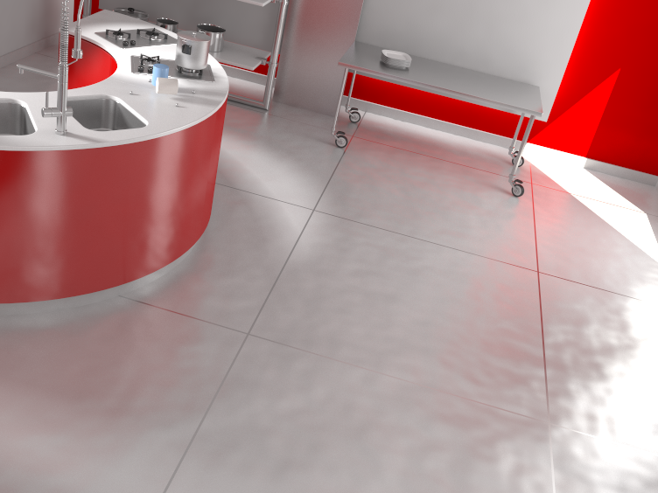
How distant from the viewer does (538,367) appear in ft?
13.4

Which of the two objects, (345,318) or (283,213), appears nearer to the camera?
(345,318)

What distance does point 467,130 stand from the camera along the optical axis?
273 inches

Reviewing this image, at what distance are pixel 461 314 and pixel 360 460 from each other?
1.40 m

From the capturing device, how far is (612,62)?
6.45 metres

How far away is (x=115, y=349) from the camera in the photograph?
11.6 ft

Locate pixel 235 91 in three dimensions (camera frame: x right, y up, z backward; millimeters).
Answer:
(-824, 1372, -6827)

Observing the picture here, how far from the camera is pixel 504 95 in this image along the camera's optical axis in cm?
588

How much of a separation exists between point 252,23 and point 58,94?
3624mm

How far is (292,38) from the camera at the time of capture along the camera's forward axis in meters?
6.51

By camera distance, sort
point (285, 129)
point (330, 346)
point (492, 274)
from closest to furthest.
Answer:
point (330, 346) < point (492, 274) < point (285, 129)

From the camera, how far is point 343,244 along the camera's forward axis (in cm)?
481

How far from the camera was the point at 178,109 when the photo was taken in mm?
3822

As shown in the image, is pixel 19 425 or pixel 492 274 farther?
pixel 492 274

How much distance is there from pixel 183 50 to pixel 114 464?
2279 mm

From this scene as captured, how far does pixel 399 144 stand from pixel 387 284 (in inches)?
89.2

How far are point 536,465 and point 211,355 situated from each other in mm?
1542

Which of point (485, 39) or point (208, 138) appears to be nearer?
point (208, 138)

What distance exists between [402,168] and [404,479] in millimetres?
3269

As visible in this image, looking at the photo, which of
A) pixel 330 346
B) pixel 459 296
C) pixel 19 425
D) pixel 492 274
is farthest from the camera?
pixel 492 274

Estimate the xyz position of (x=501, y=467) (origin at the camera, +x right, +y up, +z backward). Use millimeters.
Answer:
(745, -954, -3380)

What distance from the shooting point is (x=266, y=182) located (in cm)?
536

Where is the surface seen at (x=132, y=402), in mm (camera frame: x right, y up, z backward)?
(-829, -659, -3254)
